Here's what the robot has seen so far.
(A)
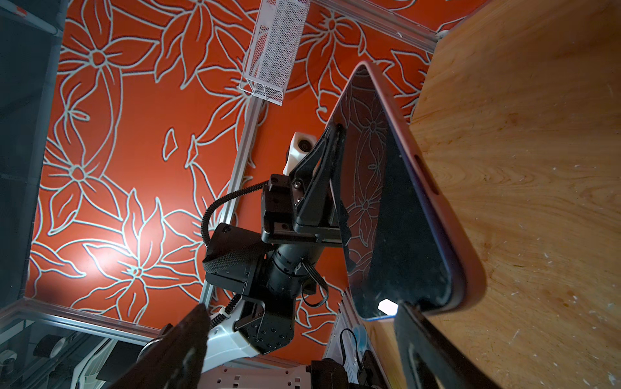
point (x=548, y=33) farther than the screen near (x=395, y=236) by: 18.9 centimetres
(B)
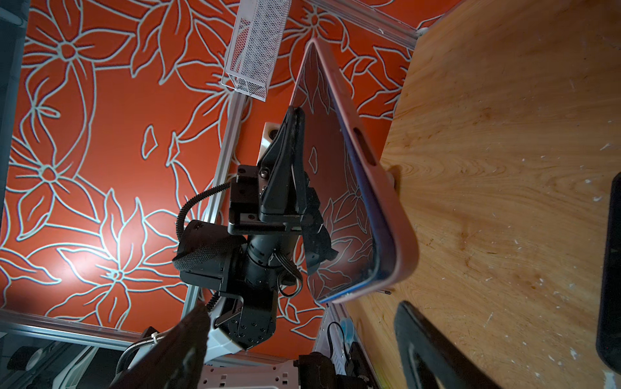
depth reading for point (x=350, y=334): 53.3 centimetres
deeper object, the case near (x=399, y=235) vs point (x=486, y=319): Point (x=486, y=319)
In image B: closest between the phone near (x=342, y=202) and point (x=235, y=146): The phone near (x=342, y=202)
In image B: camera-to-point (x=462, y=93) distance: 39.0 centimetres
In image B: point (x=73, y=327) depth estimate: 62.8 centimetres
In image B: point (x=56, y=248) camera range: 59.9 centimetres
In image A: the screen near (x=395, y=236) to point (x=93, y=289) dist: 91.0 centimetres
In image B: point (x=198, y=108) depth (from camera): 59.9 centimetres
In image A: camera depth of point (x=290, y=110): 63.5 centimetres
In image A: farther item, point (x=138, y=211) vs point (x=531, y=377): Point (x=138, y=211)
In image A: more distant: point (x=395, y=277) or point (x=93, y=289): Point (x=93, y=289)
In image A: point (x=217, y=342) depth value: 30.7 centimetres
